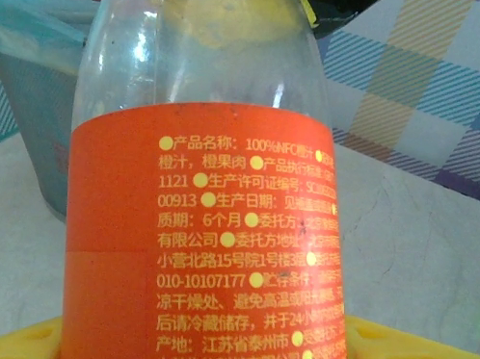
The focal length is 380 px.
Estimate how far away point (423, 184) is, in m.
0.62
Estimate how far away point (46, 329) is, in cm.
8.1
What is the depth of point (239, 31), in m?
0.07
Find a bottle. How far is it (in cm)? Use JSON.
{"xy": [202, 302], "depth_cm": 5.4}
